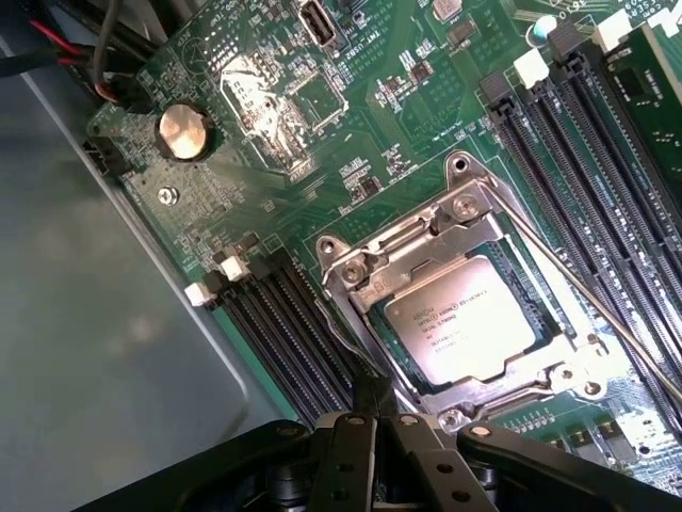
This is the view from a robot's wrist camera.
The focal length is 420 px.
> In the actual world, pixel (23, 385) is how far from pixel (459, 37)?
As the crow flies, pixel (23, 385) to pixel (459, 37) is 16.0 centimetres.
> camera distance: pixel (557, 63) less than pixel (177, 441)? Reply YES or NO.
YES.
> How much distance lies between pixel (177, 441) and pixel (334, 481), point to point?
A straight line from pixel (177, 441) to pixel (334, 481) would be 8.6 centimetres long.
